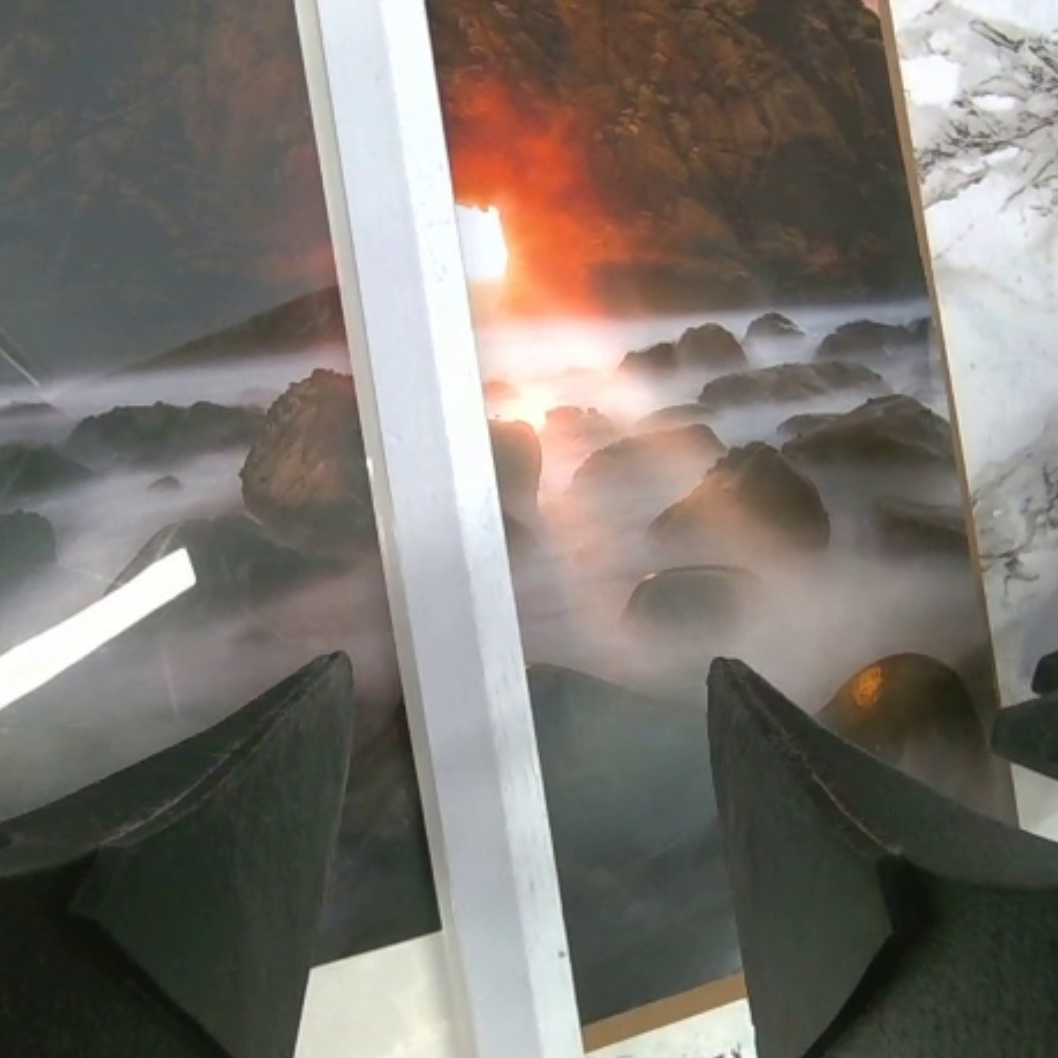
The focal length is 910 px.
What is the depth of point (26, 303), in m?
0.210
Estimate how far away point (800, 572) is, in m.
0.270
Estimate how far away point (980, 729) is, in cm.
28.9
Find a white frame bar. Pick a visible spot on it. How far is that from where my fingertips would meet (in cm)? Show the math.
Where the fingertips would meet: pixel (528, 678), depth ≈ 14.9 cm
White frame bar: pixel (369, 56), depth ≈ 23.6 cm
Forward = object depth − fingertip depth = 23.6 − 14.9 = 8.7 cm
Right of the fingertips ≈ -4.6 cm
Down from the fingertips ≈ -15.3 cm
Distance = √(forward² + right² + down²) = √(8.7² + (-4.6)² + (-15.3)²) = 18.2 cm
